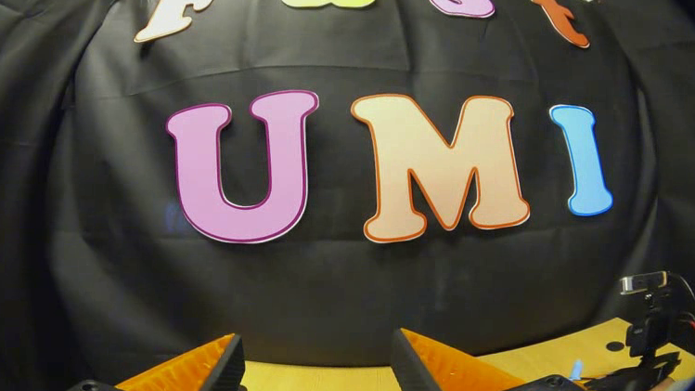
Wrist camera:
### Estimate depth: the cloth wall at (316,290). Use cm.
around 50.0 cm

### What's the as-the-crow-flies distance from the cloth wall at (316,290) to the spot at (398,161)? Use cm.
around 29.5 cm

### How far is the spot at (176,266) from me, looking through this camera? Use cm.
around 49.7 cm

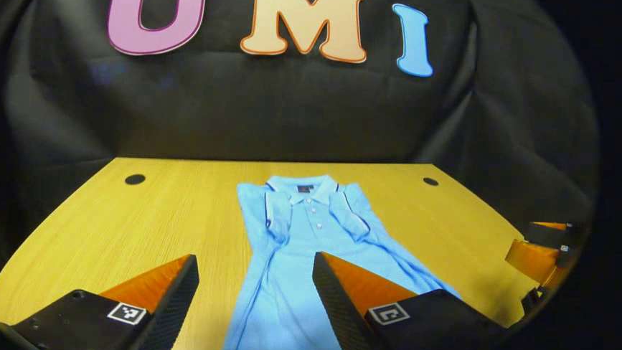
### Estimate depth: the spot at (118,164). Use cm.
around 45.6 cm

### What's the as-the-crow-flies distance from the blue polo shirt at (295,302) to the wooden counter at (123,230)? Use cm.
around 30.4 cm

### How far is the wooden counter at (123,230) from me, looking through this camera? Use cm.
around 27.7 cm

